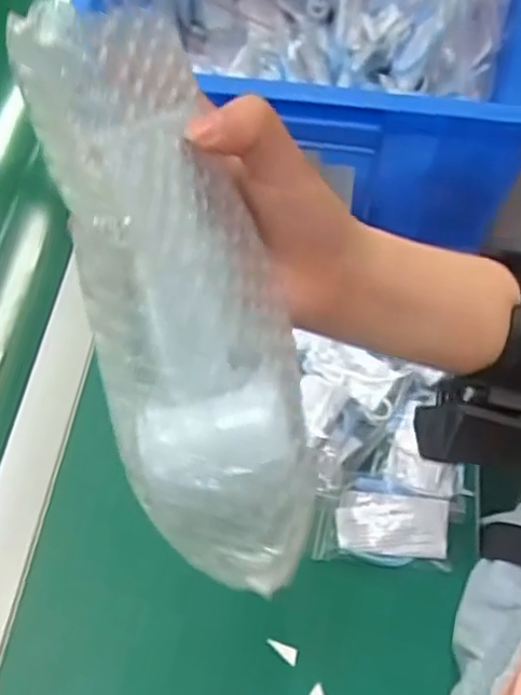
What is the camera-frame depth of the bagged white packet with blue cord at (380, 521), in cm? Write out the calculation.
Opposite edges: (314, 515), (448, 527)
True span across the view ≈ 9.2 cm
Span in the image = √((448 - 314)² + (527 - 515)²) = 135 px
Focal length ≈ 730 px
Distance from the camera = focal length × true span / span in the image = 730 × 9.2 / 135 = 49.7 cm
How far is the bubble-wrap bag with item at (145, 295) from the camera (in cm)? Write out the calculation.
Opposite edges: (100, 14), (261, 595)
True span across the view ≈ 20.6 cm
Span in the image = √((261 - 100)² + (595 - 14)²) = 603 px
Distance from the camera = focal length × true span / span in the image = 730 × 20.6 / 603 = 24.9 cm
